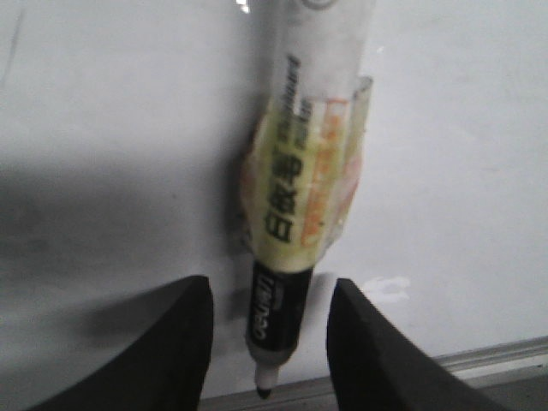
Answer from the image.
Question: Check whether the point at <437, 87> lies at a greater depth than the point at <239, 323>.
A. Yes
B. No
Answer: B. No

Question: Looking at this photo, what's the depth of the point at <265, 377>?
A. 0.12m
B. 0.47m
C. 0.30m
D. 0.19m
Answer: A. 0.12m

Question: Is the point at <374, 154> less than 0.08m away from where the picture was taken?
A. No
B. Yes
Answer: A. No

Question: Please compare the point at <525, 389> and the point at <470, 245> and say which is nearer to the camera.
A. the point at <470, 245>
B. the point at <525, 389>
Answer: A. the point at <470, 245>

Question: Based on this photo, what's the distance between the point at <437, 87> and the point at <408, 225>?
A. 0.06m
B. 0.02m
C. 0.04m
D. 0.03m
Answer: C. 0.04m

